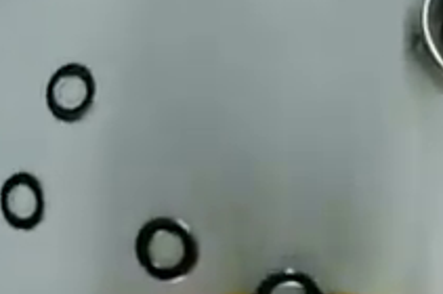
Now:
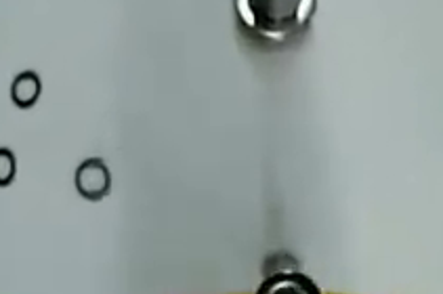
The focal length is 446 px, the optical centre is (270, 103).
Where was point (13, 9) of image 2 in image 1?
out of view
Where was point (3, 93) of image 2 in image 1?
[35, 91]
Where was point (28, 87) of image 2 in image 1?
[74, 89]
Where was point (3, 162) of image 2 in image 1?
[26, 197]
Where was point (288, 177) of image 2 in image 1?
out of view
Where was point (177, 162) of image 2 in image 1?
[295, 239]
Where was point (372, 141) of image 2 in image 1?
out of view
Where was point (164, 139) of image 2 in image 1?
[280, 203]
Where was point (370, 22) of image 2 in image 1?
out of view
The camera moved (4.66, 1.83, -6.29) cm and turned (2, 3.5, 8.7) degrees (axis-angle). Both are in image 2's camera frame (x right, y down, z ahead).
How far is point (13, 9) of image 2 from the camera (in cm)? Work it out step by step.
Match in image 1: out of view, so can't triangulate
Depth by eye: about 20.8 cm
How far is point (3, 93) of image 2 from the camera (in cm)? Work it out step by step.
Match in image 1: (35, 91)
Lens distortion: too large to triangulate
Depth by eye: about 19.7 cm
